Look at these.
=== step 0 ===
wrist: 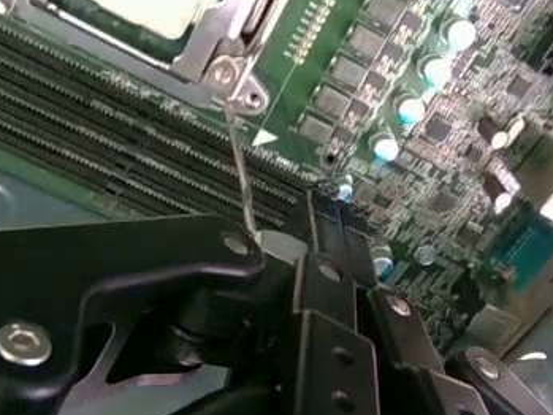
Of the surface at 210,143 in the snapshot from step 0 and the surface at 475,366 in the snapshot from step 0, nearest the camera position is the surface at 475,366 in the snapshot from step 0.
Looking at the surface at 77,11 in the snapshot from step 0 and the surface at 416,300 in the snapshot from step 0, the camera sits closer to the surface at 77,11 in the snapshot from step 0.
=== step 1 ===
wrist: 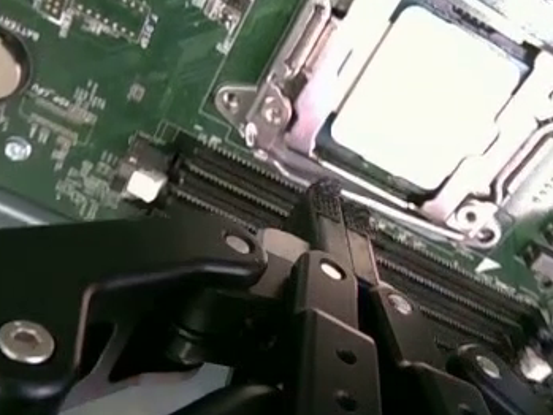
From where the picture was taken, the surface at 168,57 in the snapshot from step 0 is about 8 inches away.
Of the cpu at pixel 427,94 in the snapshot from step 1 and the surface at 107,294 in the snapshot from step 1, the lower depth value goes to the surface at 107,294 in the snapshot from step 1.
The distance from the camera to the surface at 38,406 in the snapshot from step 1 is 3 inches.
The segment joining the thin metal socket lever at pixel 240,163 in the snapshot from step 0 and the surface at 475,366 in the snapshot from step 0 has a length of 5 inches.
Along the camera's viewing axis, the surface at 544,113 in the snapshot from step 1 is 7 inches out.
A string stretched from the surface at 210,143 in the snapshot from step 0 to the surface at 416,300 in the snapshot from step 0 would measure 4 inches.
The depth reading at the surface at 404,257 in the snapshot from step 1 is 8 inches.
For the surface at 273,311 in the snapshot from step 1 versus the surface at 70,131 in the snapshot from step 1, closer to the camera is the surface at 273,311 in the snapshot from step 1.
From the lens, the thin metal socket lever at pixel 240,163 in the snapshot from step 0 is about 8 inches away.
